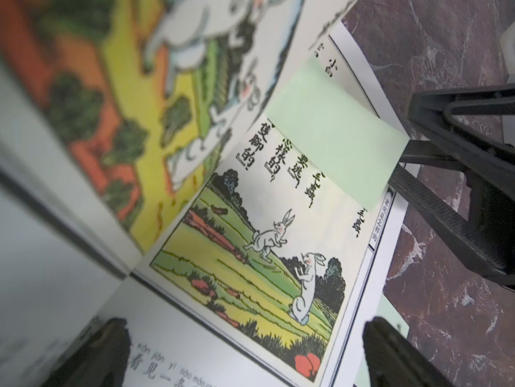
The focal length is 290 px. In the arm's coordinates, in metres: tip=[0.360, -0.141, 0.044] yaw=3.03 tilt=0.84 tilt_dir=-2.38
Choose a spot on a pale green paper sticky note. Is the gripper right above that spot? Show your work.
Pale green paper sticky note: pixel (349, 143)
Spot straight below the gripper: (206, 305)
Gap right in the picture ≈ 0.083 m
Gap up in the picture ≈ 0.072 m
Picture right, in the arm's axes = (cos(yaw), sin(yaw)) = (cos(3.03), sin(3.03)) = (-0.994, 0.111)
Picture up, in the arm's axes = (-sin(yaw), cos(yaw)) = (-0.111, -0.994)
Move = gap right · picture right + gap up · picture up = 0.083 · (-0.994, 0.111) + 0.072 · (-0.111, -0.994) = (-0.090, -0.062) m
Target = tip + move = (0.360, -0.141) + (-0.090, -0.062) = (0.270, -0.203) m
Distance to move = √((-0.090)² + (-0.062)²) = 0.109 m
Lined up (within 0.02 m)? 0.109 ≥ 0.02, so no
